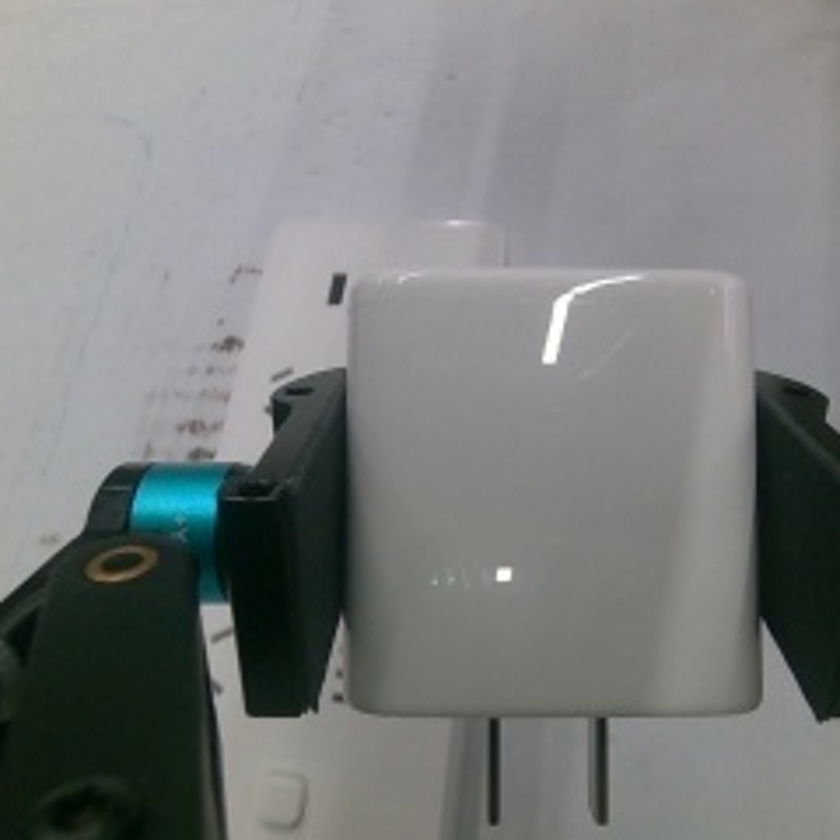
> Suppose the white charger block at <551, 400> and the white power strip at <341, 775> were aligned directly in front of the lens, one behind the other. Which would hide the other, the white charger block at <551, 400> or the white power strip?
the white charger block
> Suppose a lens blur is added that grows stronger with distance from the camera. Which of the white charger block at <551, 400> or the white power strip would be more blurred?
the white power strip
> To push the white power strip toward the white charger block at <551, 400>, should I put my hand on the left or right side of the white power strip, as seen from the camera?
left
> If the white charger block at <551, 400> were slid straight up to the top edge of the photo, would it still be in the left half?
no
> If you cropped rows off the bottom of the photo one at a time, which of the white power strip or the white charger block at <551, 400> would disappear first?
the white power strip
